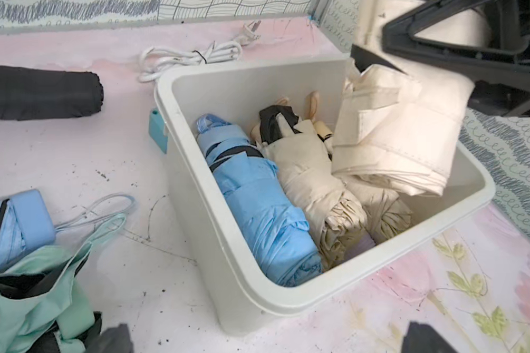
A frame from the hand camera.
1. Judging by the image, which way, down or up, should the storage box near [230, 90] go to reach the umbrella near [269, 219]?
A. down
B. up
A
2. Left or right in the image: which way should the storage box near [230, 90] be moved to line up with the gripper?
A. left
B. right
B
